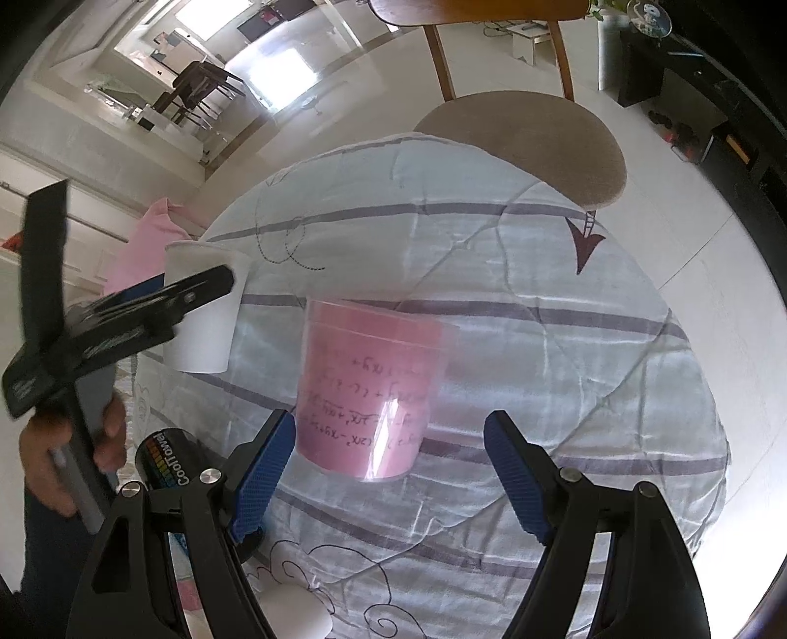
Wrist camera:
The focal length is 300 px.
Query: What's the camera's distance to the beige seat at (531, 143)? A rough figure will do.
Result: Looks like 45 centimetres.
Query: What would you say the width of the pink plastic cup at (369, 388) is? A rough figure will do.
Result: The pink plastic cup at (369, 388): about 5 centimetres.
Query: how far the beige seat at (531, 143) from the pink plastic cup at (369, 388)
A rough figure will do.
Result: They're about 59 centimetres apart.
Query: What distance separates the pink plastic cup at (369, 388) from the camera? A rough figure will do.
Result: It's about 10 centimetres away.
